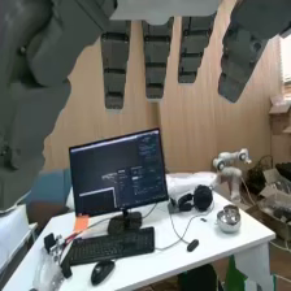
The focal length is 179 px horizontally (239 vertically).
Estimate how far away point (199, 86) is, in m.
2.727
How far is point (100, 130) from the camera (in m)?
2.591
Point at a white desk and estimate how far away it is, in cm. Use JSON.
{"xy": [189, 242], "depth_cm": 82.0}
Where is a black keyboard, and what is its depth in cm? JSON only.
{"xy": [112, 246], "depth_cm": 85.9}
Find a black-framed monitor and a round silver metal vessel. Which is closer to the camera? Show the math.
Black-framed monitor: pixel (118, 172), depth ≈ 102.1 cm
Round silver metal vessel: pixel (229, 220), depth ≈ 83.6 cm
Comparison: 83.6 < 102.1
Answer: round silver metal vessel
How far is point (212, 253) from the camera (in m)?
0.735
